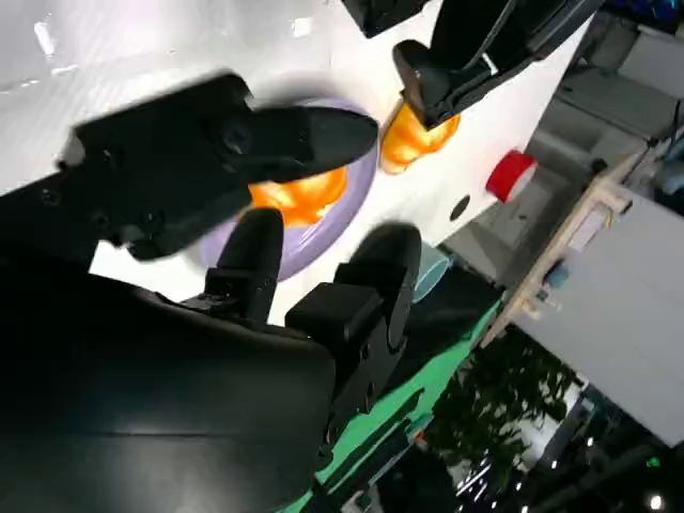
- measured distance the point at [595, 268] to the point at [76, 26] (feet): 7.5
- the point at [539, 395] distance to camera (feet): 12.8
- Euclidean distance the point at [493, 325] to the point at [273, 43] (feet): 6.8
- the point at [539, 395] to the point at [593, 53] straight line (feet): 9.9
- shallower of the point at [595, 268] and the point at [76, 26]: point at [76, 26]
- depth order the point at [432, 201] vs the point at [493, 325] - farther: point at [493, 325]
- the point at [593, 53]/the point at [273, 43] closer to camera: point at [273, 43]
